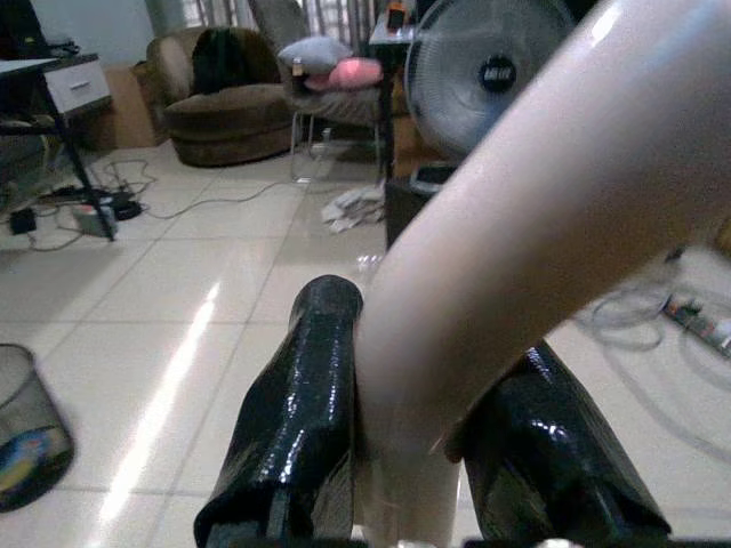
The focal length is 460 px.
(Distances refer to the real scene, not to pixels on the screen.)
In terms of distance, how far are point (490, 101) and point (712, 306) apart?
0.808 meters

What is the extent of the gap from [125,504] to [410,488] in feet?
3.370

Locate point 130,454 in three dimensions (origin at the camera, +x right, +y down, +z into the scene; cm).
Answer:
(-49.7, 38.6, 97.9)

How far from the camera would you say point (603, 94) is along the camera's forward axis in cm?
7.9

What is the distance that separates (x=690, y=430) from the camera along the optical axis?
3.047 feet

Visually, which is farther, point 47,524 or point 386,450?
point 47,524

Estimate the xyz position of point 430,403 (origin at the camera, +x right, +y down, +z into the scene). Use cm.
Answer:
(0.9, 1.8, 6.4)

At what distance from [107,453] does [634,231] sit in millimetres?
1150

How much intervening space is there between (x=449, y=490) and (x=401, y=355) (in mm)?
42

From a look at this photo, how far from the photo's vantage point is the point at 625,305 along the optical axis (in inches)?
49.80

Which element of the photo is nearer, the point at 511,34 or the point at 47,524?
the point at 47,524

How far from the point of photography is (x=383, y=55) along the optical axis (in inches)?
53.40

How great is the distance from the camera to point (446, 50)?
110.7cm

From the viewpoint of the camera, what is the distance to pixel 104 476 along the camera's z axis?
943 mm

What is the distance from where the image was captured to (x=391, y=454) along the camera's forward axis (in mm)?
71

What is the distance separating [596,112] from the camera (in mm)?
80

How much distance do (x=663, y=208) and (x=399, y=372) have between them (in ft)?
0.187

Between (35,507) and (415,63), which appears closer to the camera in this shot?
(35,507)

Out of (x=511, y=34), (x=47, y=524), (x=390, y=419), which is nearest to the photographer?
(x=390, y=419)

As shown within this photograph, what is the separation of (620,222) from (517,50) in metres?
1.176

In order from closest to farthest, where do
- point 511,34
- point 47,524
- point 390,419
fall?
point 390,419 < point 47,524 < point 511,34

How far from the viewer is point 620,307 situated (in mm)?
1258

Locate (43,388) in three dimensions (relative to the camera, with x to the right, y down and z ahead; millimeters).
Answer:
(-634, 229, 912)
